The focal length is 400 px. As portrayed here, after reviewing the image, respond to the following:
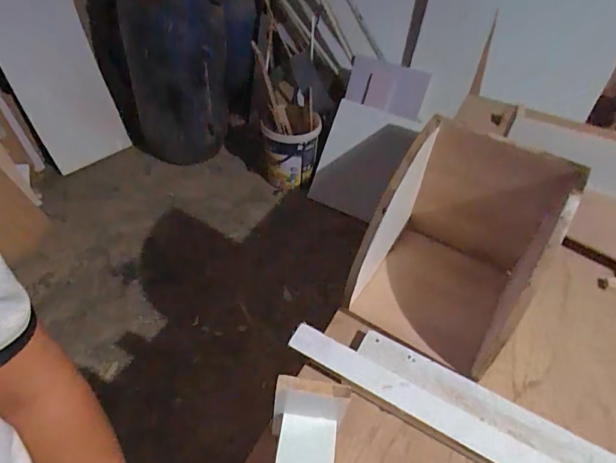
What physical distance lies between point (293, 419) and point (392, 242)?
0.463m

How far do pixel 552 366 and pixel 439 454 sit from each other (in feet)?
0.957

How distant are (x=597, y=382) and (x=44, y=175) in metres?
2.089

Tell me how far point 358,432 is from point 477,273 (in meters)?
0.401

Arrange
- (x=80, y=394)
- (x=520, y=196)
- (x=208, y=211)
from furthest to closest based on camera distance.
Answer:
(x=208, y=211) > (x=520, y=196) > (x=80, y=394)

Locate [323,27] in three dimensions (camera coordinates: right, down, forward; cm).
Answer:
(7.6, -96.7, 192.6)

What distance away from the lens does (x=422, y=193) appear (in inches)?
35.73

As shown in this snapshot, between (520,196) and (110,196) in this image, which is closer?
(520,196)

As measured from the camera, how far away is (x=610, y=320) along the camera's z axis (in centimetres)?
82.3

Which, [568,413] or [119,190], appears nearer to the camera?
[568,413]

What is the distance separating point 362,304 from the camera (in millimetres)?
837

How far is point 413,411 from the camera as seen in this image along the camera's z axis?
26.57 inches

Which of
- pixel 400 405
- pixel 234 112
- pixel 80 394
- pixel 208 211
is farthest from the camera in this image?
pixel 208 211

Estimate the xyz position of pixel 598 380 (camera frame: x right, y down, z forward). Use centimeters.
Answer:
(53.3, 27.4, 74.4)

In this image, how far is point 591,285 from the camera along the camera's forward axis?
2.871 feet

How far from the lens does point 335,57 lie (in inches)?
78.09

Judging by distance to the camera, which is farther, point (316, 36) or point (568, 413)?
point (316, 36)

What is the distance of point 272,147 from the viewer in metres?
1.894

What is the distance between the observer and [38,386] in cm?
34.5

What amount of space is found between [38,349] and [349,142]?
6.424 ft

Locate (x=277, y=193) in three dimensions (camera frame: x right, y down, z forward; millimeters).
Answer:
(-156, -196, 2083)

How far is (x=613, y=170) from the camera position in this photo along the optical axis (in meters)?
0.994

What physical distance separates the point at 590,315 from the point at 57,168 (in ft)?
6.964
